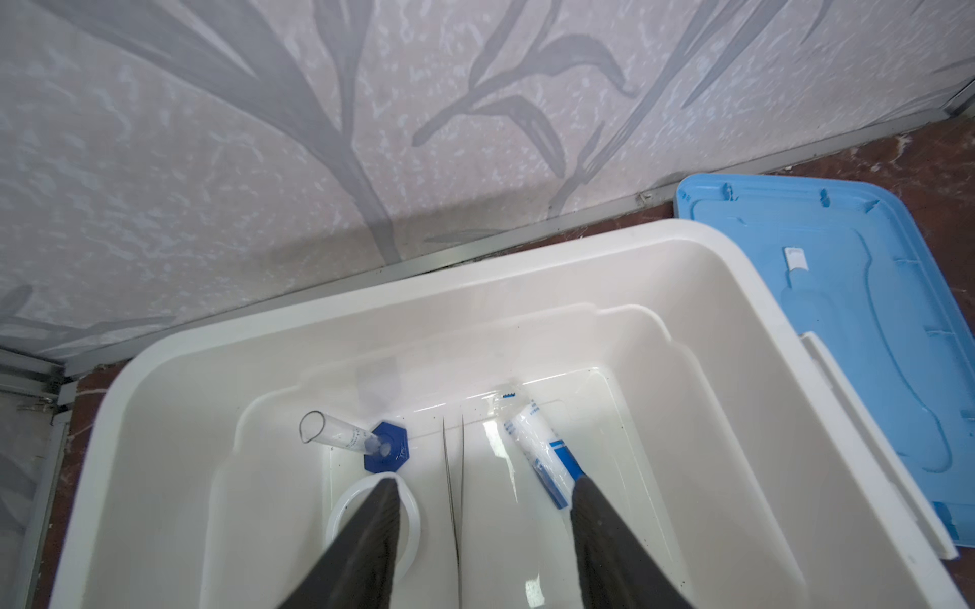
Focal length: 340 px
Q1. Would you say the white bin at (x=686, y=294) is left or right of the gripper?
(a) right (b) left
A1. (a)

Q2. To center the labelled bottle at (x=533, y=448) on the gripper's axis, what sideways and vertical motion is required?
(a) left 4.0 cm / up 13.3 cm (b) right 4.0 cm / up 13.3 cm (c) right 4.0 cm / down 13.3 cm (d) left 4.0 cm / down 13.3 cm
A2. (c)

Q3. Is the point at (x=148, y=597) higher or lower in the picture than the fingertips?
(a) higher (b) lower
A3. (b)

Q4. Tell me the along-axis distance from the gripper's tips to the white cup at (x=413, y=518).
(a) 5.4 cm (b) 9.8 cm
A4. (b)

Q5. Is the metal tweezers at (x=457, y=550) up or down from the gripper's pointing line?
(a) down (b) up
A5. (a)

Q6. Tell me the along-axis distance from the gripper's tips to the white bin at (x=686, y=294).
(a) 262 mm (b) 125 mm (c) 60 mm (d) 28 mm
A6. (b)

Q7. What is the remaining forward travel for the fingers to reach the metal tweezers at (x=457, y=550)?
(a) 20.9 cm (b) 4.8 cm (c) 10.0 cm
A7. (c)

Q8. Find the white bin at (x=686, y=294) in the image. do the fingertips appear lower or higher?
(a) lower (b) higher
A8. (a)

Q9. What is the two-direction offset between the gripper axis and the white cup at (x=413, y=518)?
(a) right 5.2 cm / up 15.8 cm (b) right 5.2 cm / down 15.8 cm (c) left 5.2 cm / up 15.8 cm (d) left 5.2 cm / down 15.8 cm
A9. (d)

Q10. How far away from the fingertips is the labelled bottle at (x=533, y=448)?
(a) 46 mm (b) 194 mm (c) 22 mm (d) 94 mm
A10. (b)

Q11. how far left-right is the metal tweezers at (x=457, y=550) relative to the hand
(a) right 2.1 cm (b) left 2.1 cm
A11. (b)

